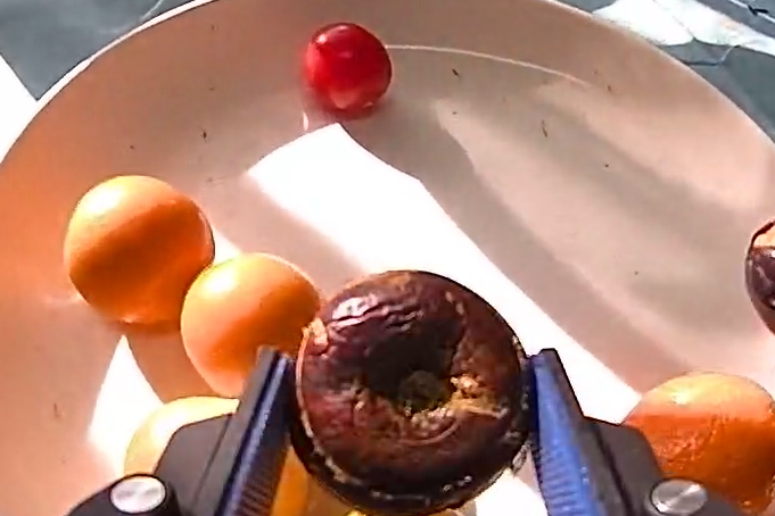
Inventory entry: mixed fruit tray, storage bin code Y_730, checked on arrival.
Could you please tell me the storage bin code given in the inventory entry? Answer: Y_730
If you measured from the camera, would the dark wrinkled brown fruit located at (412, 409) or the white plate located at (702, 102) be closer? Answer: the dark wrinkled brown fruit
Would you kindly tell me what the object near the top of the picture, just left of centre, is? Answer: It is a small, shiny, round red fruit that looks like a cherry tomato.
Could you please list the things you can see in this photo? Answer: I can see a pale round dish holding several orange fruits, a small round red fruit and dark brown fruits, along with a gripper's two jaws.
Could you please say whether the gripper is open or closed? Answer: The gripper is partly open, with its jaws closed around a dark, wrinkled fruit.
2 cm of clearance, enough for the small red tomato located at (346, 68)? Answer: no
